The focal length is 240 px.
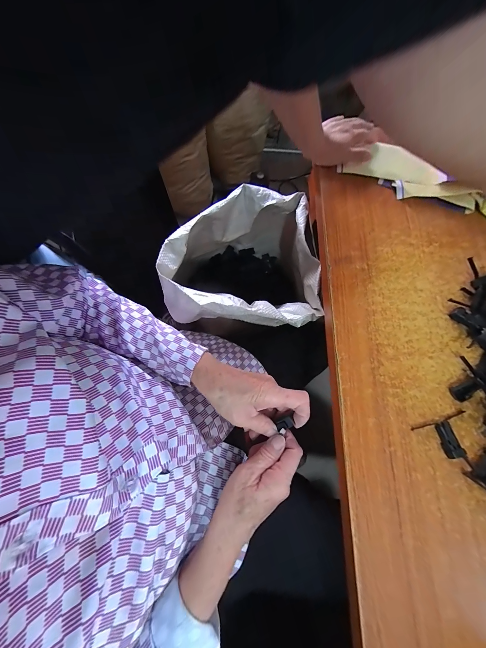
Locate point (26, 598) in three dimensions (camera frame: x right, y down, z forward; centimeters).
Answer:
(-12.6, 15.9, 13.6)

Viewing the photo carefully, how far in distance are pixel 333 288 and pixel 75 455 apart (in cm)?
37.8

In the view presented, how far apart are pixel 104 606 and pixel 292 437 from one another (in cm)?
20.7

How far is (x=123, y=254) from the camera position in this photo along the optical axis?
471 mm

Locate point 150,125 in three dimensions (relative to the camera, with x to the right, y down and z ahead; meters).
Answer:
(-0.064, -0.138, 0.164)

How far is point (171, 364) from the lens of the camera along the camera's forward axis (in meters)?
0.28

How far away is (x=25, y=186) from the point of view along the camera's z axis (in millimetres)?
221

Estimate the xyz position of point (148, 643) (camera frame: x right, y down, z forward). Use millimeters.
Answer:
(-88, 297, 219)

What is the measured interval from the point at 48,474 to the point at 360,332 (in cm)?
38.9

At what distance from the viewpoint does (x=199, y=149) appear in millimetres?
816

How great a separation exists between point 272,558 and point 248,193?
0.73 metres

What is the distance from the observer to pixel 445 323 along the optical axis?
1.238 feet

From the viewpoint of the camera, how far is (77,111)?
0.446 ft

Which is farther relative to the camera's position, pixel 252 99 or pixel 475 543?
pixel 252 99

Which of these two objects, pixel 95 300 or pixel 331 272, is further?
pixel 331 272

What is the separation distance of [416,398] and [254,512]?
27.8 cm

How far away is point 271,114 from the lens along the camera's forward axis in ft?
2.93

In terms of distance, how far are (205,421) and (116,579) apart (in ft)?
0.50

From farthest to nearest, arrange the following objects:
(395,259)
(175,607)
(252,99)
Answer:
(252,99)
(395,259)
(175,607)

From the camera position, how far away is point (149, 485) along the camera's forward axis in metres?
0.21

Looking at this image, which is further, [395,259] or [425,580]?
[395,259]

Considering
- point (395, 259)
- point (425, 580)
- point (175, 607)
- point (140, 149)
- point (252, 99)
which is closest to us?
point (140, 149)

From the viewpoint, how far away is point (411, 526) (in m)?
0.30
